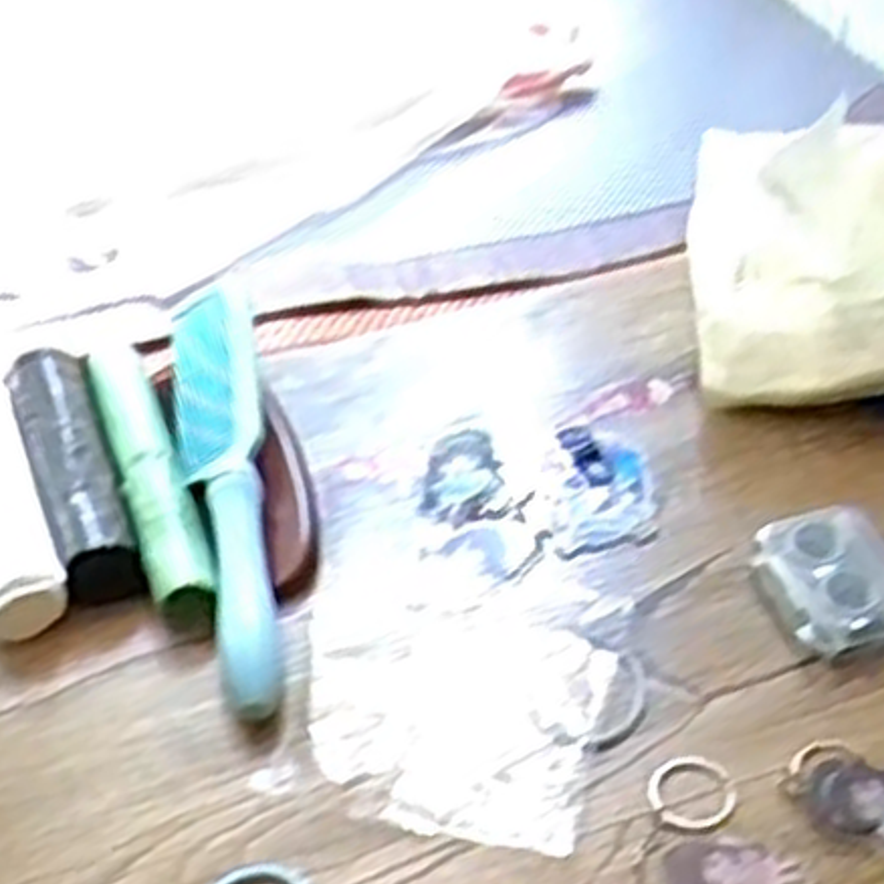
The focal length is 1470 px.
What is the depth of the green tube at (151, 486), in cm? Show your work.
Edges: (114, 345), (197, 626)
Physical size parallel to the image plane ≈ 12.2 cm
Size in the image = √((197 − 114)² + (626 − 345)²) = 293 px
Depth = focal length × physical size / size in the image = 1470 × 12.2 / 293 = 61.2 cm
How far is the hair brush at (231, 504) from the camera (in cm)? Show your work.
Edges: (208, 290), (242, 723)
Physical size parallel to the image plane ≈ 17.5 cm
Size in the image = √((242 − 208)² + (723 − 290)²) = 434 px
Depth = focal length × physical size / size in the image = 1470 × 17.5 / 434 = 59.3 cm
